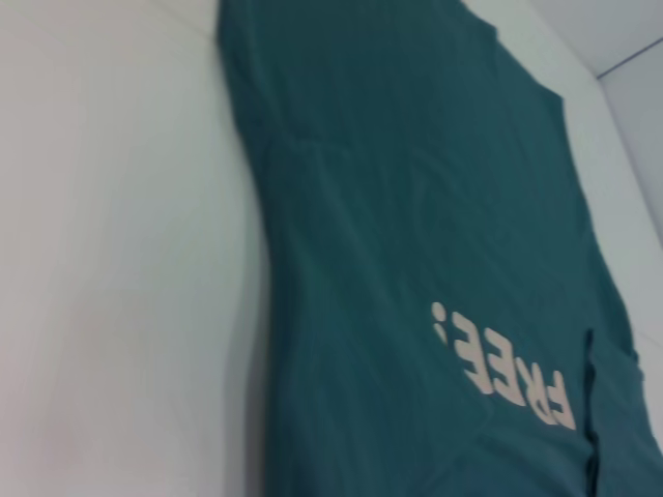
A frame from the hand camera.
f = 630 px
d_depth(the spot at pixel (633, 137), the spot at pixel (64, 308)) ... 34 inches
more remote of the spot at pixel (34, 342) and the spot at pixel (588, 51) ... The spot at pixel (588, 51)
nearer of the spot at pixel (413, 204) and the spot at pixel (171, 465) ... The spot at pixel (171, 465)
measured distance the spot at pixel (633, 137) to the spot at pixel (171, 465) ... 42 inches
